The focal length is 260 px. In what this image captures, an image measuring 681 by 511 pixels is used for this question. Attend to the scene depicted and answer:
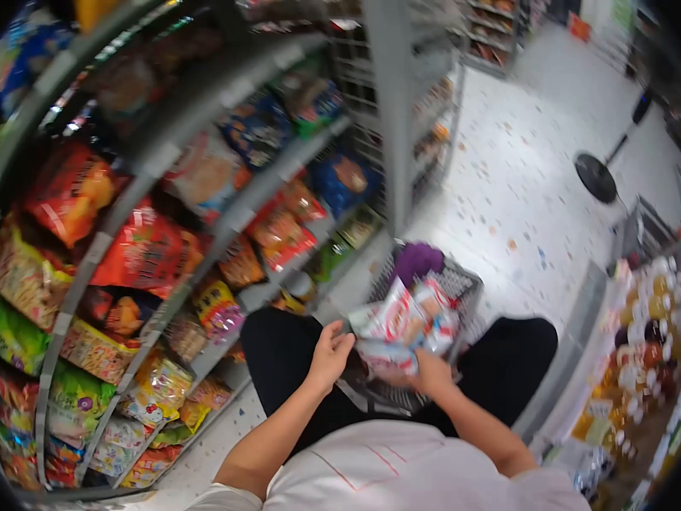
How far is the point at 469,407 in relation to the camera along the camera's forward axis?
36.4 centimetres

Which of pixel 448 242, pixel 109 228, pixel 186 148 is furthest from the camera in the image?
pixel 448 242

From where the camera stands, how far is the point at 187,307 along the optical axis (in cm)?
60.0

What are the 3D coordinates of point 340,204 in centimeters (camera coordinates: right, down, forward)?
(0.0, -13.6, 68.8)

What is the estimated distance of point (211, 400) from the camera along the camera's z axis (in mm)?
720

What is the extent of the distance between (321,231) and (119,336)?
22.42 inches

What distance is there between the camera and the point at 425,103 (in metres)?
0.533

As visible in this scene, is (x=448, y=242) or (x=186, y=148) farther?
(x=448, y=242)

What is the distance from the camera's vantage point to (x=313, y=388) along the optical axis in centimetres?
38.4

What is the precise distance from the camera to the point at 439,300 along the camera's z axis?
71.1cm

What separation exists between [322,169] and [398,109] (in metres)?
0.256

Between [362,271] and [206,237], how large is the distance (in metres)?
0.666

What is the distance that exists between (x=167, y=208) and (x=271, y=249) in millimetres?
292

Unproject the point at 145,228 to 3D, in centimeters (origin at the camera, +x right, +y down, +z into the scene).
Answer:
(-28.4, -4.0, 30.5)

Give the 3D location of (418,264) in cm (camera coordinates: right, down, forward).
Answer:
(23.7, 2.7, 77.3)

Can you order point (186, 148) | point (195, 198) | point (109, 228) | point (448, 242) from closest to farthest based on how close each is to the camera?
point (109, 228), point (186, 148), point (195, 198), point (448, 242)

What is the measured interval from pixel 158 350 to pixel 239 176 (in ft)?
1.672

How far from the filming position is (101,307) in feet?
1.001

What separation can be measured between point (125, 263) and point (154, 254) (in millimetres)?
53

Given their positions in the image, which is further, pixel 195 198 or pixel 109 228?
pixel 195 198

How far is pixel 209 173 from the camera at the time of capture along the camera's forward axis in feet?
1.419

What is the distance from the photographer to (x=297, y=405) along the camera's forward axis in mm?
358
